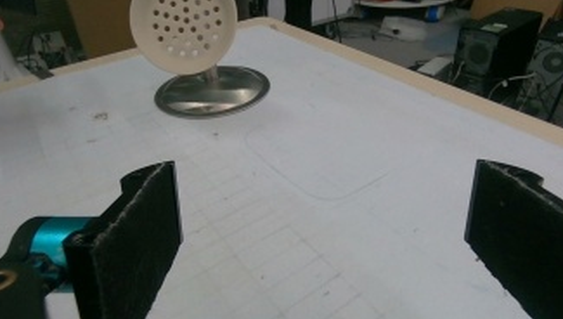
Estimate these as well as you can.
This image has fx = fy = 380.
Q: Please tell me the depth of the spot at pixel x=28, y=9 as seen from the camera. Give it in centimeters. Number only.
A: 39.3
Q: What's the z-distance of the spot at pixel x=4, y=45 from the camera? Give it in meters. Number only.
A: 1.953
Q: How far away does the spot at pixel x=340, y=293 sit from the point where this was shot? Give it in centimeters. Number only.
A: 24.0
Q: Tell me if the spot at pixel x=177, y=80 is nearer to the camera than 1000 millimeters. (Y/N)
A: Y.
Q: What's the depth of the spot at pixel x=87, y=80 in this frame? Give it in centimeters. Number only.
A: 54.8
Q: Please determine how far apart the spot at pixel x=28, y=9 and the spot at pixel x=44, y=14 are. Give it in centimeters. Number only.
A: 223.8
